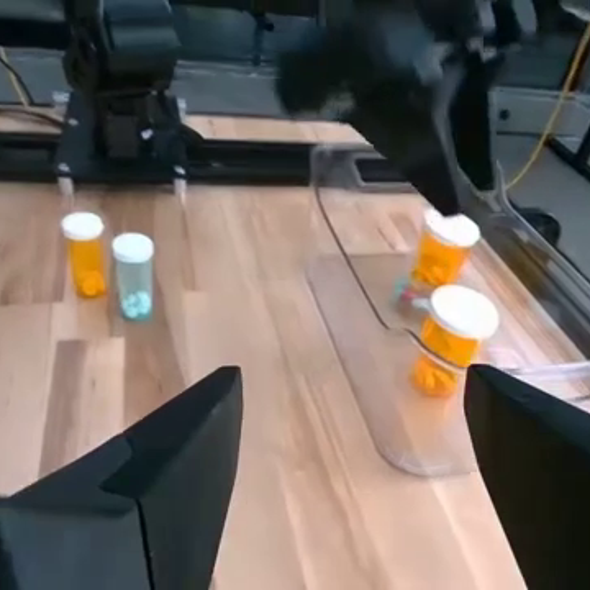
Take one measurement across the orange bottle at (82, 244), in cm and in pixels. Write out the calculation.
Actual span ≈ 6.4 cm
Edge pixels: (82, 211), (84, 297)
Span in pixels = √((84 − 82)² + (297 − 211)²) = 86 px
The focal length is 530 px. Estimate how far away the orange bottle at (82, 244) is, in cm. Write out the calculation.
Distance from the camera = focal length × actual span / span in pixels = 530 × 6.4 / 86 = 39.4 cm
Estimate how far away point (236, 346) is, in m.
0.384
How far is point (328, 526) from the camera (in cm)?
29.0
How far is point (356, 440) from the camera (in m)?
0.338
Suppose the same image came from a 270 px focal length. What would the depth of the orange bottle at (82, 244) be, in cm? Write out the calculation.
Distance from the camera = focal length × actual span / span in pixels = 270 × 6.4 / 86 = 20.1 cm
